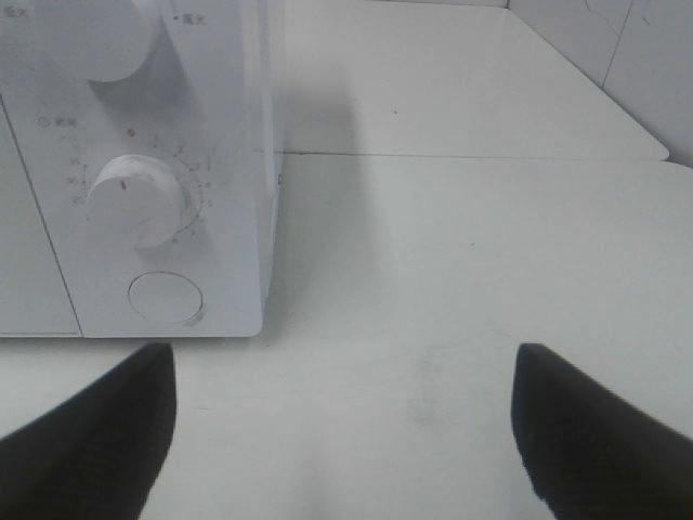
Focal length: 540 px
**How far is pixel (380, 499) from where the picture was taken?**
241 mm

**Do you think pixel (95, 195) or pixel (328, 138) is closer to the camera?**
pixel (95, 195)

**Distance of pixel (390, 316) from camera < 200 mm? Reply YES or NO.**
NO

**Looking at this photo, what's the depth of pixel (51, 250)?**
253 mm

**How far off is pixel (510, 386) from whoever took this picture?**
300 mm

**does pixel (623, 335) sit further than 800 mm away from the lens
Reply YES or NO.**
NO

